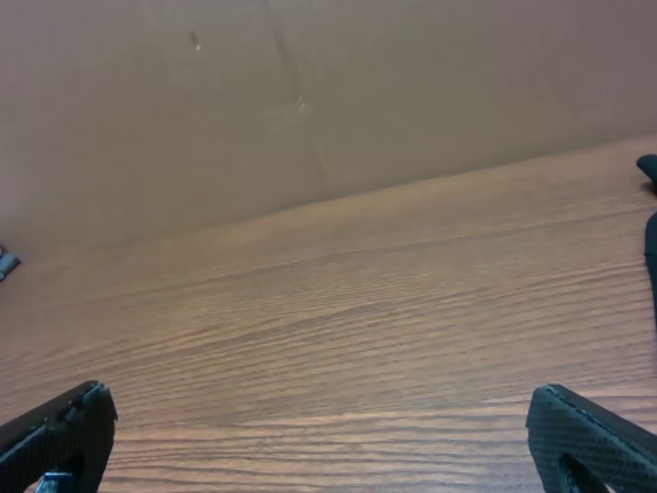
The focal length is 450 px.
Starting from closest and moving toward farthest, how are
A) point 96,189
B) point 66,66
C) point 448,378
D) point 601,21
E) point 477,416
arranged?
point 477,416 → point 448,378 → point 601,21 → point 66,66 → point 96,189

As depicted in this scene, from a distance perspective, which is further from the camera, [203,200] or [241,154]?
[203,200]

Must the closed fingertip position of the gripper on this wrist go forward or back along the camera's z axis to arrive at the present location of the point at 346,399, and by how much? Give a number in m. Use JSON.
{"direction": "forward", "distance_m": 0.232}

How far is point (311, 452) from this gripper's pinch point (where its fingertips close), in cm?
22.6

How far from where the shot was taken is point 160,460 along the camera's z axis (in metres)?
0.322

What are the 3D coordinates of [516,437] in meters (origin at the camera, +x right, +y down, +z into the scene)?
(0.113, 0.115, 0.268)

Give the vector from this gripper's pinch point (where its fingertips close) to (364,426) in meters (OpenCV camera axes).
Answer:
(0.027, 0.088, 0.208)

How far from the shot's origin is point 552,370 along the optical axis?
302mm

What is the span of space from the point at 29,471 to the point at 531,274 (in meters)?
0.395

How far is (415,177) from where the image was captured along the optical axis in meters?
0.626

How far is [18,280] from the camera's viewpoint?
0.702 meters

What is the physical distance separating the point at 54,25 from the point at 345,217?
0.441 m

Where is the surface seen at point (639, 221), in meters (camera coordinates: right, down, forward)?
(0.290, -0.024, 0.416)

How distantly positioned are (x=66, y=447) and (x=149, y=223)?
0.664m

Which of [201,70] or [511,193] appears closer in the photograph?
[511,193]

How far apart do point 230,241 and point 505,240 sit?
35.4 centimetres

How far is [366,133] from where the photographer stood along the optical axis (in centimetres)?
60.0

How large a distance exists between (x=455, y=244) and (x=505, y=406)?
20.7 centimetres

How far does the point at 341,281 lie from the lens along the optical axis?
46.1cm

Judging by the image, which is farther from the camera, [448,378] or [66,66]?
[66,66]

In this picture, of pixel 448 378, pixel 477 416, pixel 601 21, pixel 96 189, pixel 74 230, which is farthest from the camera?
pixel 74 230

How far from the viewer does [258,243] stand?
59.1 centimetres

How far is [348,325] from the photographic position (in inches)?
15.67

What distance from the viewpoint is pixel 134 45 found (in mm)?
553

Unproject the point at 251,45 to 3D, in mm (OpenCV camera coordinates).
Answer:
(-97, -250, 549)

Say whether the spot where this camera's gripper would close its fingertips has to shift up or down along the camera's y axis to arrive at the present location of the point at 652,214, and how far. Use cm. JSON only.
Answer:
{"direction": "up", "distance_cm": 6.5}

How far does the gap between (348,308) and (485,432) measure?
0.562 ft
